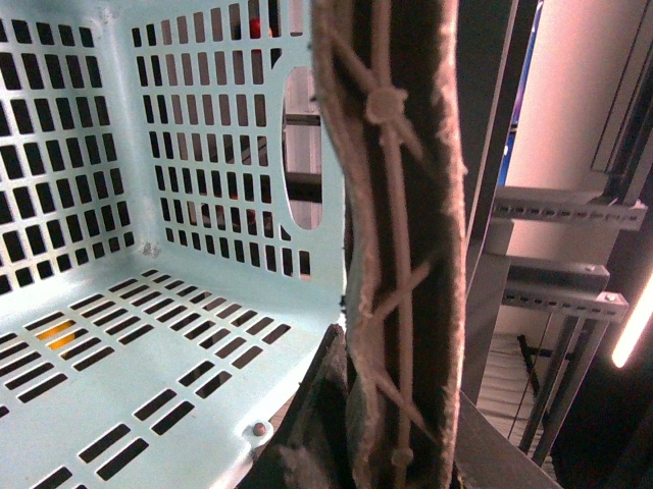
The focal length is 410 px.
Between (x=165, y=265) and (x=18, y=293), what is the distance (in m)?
0.11

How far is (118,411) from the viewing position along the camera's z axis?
8.94 inches

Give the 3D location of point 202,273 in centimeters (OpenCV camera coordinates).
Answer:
(-10.6, 2.0, 34.8)

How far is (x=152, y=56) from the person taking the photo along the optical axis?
11.77 inches

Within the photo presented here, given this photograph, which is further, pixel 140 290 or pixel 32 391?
pixel 140 290

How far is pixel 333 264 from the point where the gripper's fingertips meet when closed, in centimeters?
18.8

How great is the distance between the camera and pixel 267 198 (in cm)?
29.8

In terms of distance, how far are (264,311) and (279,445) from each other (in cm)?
24.8

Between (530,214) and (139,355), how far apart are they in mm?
674

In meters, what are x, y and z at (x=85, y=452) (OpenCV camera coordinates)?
(-0.123, 0.104, 0.206)

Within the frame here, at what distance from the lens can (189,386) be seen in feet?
0.80

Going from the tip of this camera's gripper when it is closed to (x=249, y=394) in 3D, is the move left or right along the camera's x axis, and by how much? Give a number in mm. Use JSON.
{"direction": "left", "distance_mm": 54}

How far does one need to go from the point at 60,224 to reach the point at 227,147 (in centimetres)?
14.0

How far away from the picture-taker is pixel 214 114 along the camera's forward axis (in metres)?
0.29

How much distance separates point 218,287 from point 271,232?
2.76 inches

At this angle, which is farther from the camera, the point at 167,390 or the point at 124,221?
the point at 124,221

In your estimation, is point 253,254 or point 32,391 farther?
point 253,254

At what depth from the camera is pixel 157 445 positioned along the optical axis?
209 mm

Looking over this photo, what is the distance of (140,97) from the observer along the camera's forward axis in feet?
1.04

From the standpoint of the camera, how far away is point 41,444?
20.7 cm

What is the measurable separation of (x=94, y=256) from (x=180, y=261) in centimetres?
6.8

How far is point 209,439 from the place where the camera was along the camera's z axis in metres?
0.21

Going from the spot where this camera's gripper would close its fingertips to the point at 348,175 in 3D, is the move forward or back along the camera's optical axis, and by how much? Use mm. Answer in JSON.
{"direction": "back", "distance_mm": 34}

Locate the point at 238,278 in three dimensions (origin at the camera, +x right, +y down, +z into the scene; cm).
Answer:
(-7.3, 2.4, 33.6)

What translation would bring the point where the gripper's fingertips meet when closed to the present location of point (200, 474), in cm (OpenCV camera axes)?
(-7.0, 8.7, 9.4)
